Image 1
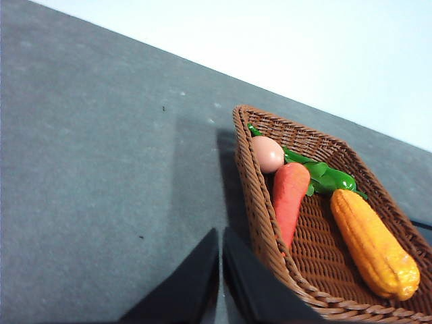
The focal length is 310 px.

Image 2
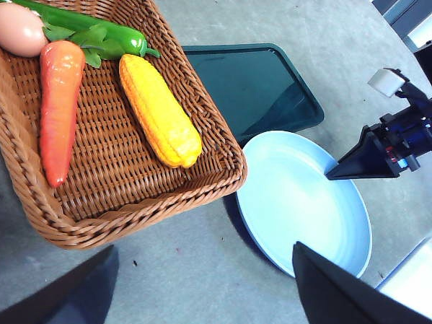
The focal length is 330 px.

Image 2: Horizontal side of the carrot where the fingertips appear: right
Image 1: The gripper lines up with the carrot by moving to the right.
